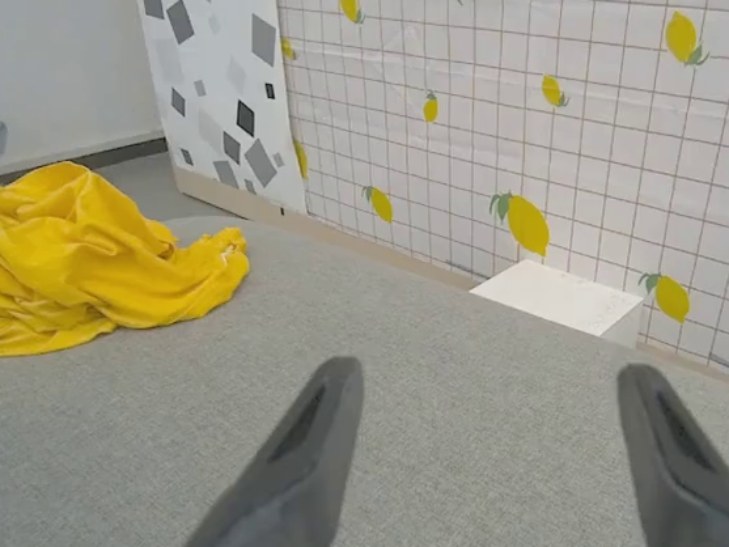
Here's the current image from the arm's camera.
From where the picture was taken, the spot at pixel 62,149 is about 199 centimetres away.
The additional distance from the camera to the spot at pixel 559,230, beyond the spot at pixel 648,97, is 17 centimetres.
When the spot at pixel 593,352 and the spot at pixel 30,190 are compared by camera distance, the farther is the spot at pixel 30,190.
